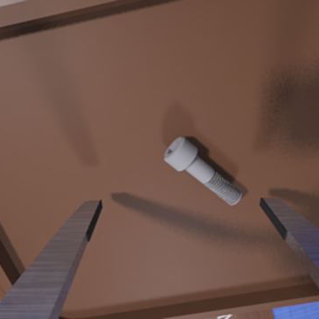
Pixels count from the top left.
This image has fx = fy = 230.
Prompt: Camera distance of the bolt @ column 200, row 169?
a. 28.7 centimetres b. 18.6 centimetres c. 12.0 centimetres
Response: c. 12.0 centimetres

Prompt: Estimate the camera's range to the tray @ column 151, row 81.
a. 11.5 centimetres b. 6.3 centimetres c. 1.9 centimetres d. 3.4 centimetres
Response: a. 11.5 centimetres

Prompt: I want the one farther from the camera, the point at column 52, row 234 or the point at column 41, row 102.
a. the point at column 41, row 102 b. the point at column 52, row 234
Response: b. the point at column 52, row 234

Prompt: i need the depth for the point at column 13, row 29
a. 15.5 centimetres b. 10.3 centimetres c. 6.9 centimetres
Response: b. 10.3 centimetres

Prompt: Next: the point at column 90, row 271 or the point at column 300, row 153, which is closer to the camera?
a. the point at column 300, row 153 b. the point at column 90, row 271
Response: a. the point at column 300, row 153

